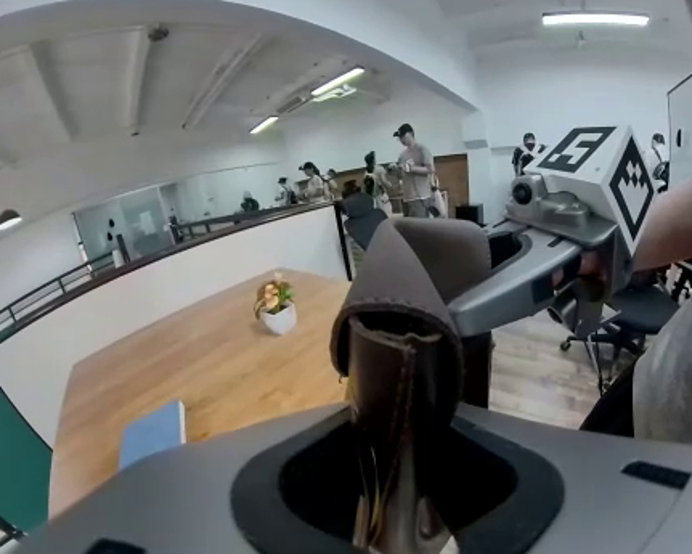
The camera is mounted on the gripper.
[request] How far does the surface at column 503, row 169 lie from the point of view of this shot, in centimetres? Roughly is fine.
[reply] 331 cm
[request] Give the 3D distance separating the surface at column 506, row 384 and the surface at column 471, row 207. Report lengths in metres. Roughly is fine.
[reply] 3.32 m
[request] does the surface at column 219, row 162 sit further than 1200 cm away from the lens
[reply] no
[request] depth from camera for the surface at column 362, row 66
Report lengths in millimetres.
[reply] 3147 mm
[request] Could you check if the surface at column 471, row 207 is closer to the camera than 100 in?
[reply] no
